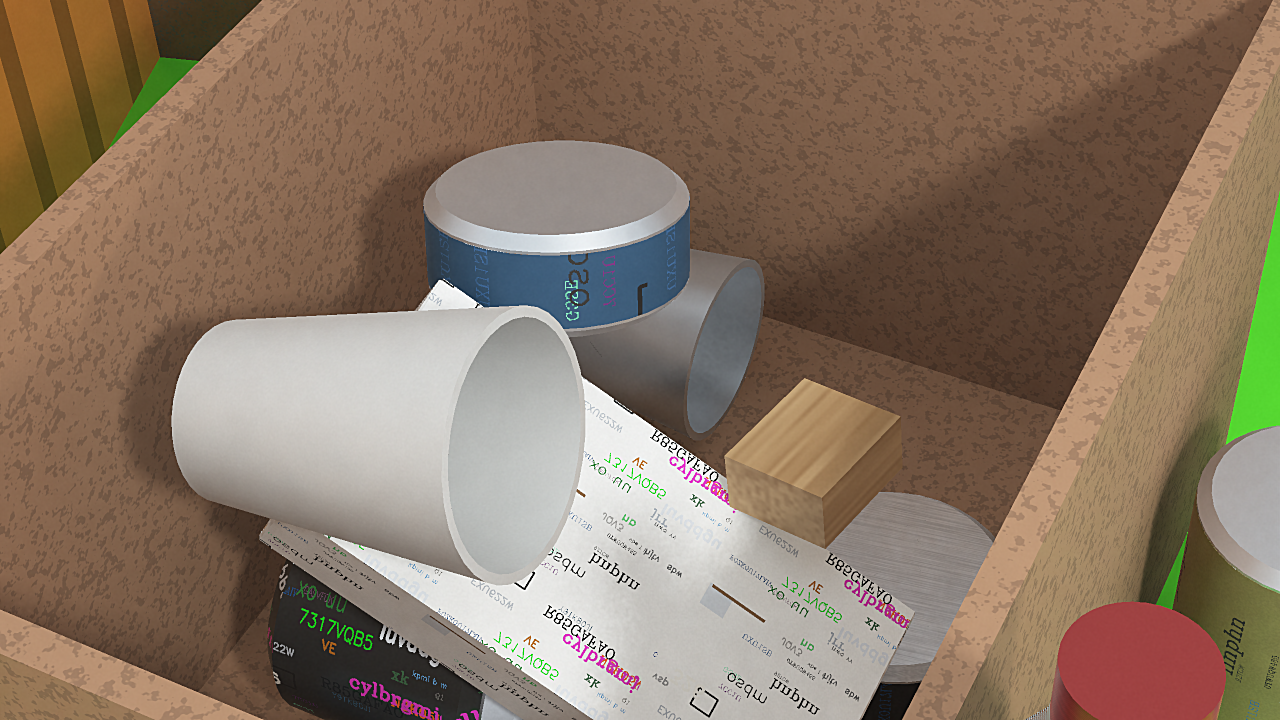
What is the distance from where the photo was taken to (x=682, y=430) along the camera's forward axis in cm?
85.2

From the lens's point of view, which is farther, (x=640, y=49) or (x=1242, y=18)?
(x=640, y=49)

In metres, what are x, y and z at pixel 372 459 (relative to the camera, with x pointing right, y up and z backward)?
(-0.069, -0.026, -0.591)

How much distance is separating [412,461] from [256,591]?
255 mm

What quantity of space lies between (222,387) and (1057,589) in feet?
0.757

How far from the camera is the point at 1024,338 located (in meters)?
0.868

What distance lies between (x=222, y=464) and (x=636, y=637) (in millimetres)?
139

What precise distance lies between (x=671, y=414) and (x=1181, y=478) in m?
0.188

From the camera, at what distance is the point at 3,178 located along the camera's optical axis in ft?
3.030

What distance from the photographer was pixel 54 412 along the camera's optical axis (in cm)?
67.0

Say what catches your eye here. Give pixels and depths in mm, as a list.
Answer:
- can (562, 232): 693 mm
- cup (383, 429): 588 mm

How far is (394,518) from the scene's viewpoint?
594 millimetres

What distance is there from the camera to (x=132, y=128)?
680 millimetres

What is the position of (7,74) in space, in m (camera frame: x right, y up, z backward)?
(-0.254, 0.115, -0.917)

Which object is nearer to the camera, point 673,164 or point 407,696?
point 407,696

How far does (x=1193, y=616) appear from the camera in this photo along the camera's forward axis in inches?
28.63

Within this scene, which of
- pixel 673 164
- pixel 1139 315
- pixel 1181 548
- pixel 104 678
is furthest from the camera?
pixel 673 164

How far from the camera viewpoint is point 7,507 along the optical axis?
2.174ft
